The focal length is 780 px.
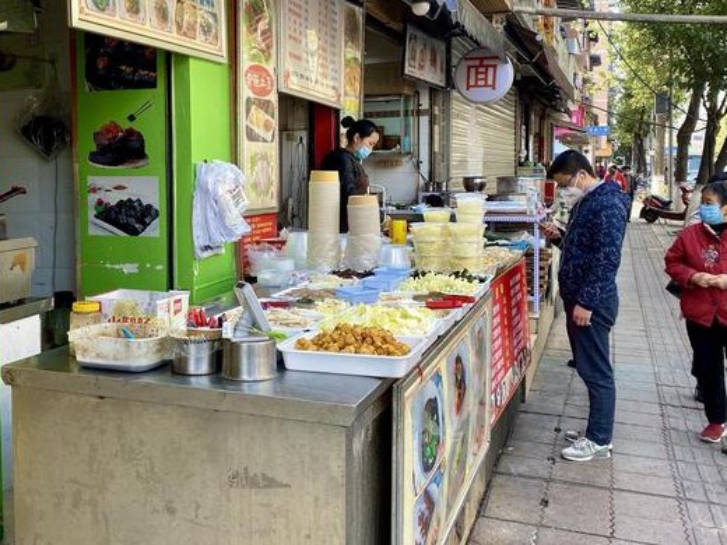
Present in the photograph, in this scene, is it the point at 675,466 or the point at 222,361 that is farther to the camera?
the point at 675,466

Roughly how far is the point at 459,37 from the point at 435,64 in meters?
0.93

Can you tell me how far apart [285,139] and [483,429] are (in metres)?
4.27

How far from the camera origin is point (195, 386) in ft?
7.76

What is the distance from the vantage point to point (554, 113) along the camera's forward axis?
27017 mm

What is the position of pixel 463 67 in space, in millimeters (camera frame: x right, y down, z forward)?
(1328, -2724, 10412)

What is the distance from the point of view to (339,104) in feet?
23.2

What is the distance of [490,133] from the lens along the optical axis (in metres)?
15.0

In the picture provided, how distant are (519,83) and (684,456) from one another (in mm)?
13831

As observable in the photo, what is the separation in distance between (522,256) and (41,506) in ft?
14.7

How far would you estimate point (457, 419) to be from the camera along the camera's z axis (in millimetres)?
3322

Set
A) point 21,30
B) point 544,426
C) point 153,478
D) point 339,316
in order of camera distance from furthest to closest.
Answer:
point 544,426 → point 21,30 → point 339,316 → point 153,478

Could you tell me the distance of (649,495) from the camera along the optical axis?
15.1 feet

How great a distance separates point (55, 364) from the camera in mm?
2633

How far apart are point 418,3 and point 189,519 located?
472 cm

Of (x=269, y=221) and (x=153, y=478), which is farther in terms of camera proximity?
(x=269, y=221)

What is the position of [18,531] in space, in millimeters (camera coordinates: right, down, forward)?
(-1160, 873, 2597)

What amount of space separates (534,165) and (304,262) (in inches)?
616

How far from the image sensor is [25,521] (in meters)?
2.58

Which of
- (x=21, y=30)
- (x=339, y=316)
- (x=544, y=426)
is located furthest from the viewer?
(x=544, y=426)

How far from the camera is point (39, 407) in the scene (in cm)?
255

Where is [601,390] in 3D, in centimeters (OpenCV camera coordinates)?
(151, 75, 499)

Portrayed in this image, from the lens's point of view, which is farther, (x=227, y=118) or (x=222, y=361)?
(x=227, y=118)
